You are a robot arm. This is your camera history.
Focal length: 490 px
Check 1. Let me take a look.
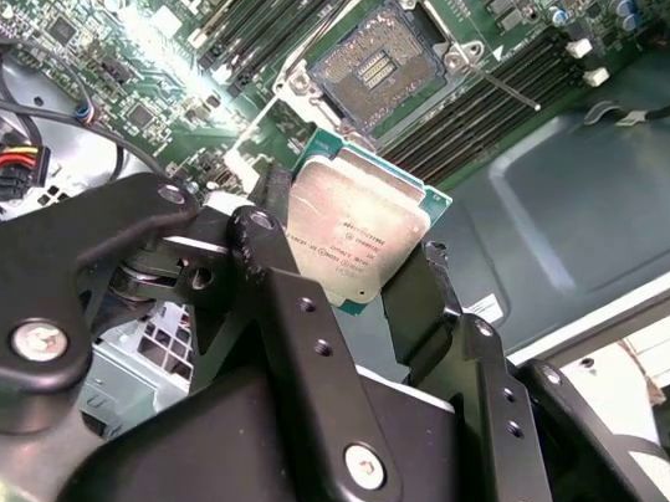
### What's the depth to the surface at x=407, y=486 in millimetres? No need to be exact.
70 millimetres.

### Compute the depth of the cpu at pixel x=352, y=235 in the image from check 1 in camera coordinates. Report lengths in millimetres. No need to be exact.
150 millimetres.

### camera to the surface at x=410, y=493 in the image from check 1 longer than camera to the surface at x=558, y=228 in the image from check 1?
Nope.

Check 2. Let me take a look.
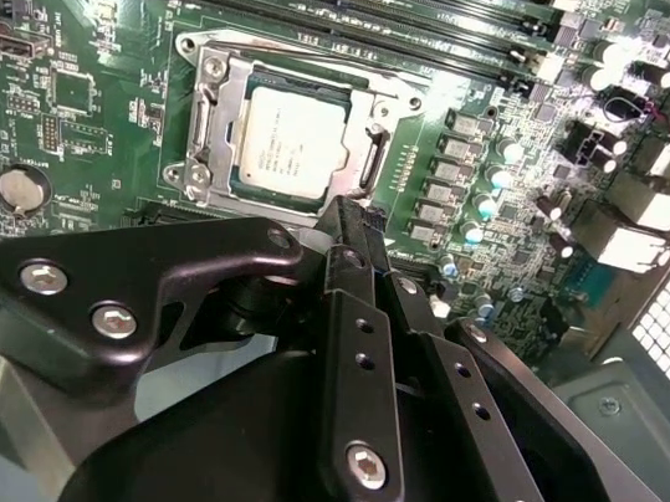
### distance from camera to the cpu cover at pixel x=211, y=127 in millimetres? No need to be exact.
202 millimetres.

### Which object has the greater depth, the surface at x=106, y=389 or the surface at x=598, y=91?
The surface at x=598, y=91.

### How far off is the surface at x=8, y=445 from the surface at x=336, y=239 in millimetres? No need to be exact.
89 millimetres.

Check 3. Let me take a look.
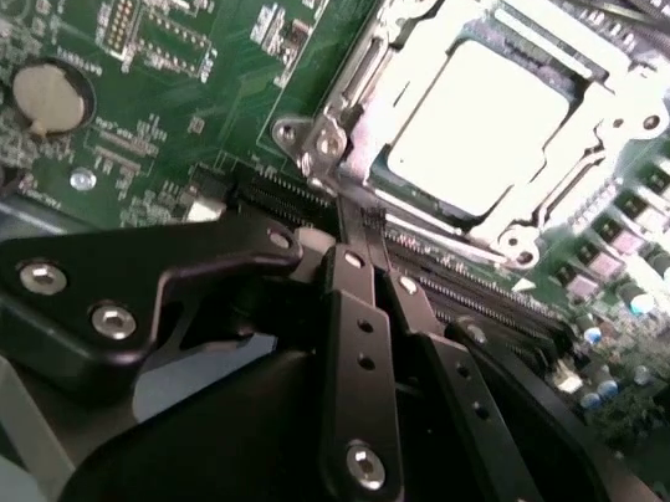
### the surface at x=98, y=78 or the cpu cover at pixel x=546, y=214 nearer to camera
The surface at x=98, y=78.

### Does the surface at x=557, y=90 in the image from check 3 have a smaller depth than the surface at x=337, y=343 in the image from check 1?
Nope.

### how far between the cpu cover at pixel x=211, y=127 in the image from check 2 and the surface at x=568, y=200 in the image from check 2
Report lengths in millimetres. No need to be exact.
160 millimetres.

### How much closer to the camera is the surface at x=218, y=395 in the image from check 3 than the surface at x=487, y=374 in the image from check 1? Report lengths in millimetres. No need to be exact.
25 millimetres.

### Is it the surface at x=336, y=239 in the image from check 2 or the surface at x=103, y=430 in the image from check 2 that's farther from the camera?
The surface at x=336, y=239 in the image from check 2.

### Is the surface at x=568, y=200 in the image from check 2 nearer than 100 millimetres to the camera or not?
Nope.

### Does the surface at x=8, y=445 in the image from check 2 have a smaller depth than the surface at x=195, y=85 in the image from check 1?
Yep.

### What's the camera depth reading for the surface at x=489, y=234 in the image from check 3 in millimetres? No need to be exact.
165 millimetres.

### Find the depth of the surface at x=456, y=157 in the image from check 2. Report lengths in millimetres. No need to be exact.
213 millimetres.

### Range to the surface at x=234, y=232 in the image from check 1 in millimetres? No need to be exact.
111 millimetres.

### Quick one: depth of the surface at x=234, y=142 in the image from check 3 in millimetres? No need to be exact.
153 millimetres.

